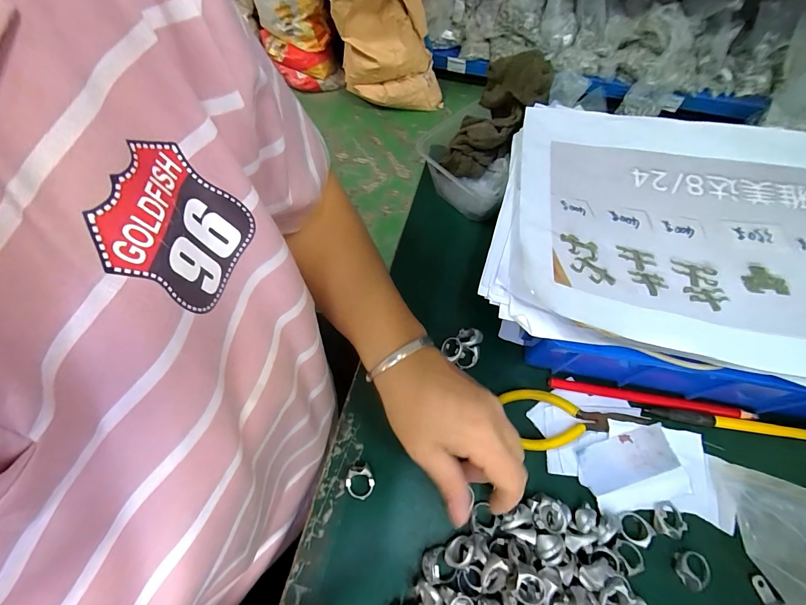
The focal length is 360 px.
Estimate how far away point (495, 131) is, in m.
0.341
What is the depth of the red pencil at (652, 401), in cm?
29.8
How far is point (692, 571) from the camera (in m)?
0.243
